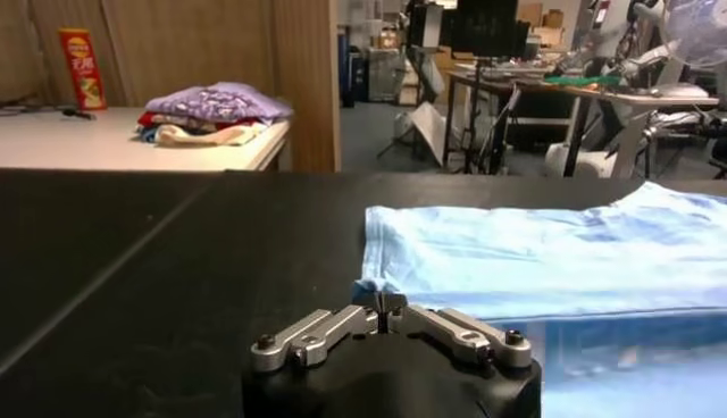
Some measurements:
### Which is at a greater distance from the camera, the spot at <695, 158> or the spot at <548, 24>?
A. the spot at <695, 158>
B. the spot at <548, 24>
B. the spot at <548, 24>

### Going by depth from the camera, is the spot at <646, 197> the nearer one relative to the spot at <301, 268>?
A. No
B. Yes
A. No

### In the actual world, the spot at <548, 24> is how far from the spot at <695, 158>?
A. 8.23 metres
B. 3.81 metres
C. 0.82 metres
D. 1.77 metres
B. 3.81 metres

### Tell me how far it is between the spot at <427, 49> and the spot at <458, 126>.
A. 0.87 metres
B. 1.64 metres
A. 0.87 metres

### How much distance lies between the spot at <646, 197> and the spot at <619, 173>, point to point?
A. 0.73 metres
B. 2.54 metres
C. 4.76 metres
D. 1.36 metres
D. 1.36 metres

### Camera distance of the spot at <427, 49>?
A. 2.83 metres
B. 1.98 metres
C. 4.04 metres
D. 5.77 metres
A. 2.83 metres

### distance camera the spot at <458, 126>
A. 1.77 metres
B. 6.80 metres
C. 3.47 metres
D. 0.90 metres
C. 3.47 metres

